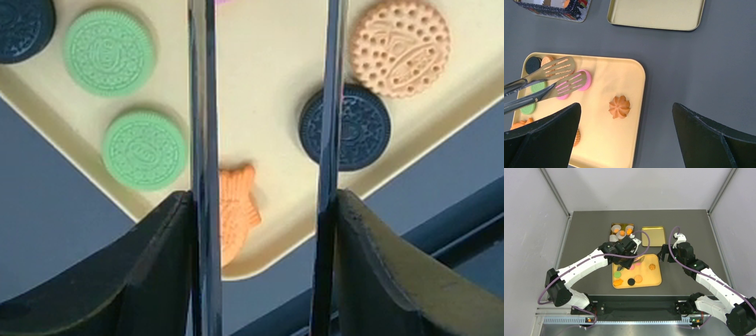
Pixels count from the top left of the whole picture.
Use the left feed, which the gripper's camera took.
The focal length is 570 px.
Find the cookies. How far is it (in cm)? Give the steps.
Pixel: (109, 51)
Edges: (64, 53), (154, 53)
Span in the image = 154 - 64 = 90 px
Physical span ≈ 4.3 cm
Distance = focal length × physical span / span in the image = 570 × 4.3 / 90 = 27.2 cm
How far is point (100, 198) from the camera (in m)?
0.315
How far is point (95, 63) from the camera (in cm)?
27.6
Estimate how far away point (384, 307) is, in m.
0.085
